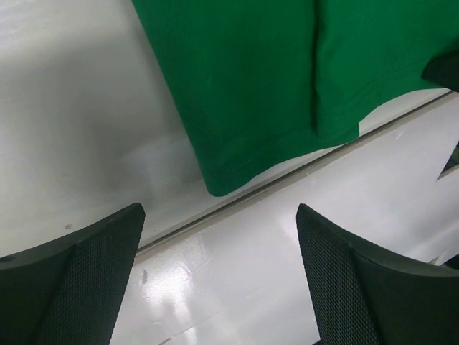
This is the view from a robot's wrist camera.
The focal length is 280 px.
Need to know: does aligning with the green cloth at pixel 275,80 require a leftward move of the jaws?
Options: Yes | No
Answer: No
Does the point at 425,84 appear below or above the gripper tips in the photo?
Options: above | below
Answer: above
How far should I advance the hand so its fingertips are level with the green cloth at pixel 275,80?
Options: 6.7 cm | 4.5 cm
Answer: 4.5 cm
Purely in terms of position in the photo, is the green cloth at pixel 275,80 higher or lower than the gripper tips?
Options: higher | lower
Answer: higher
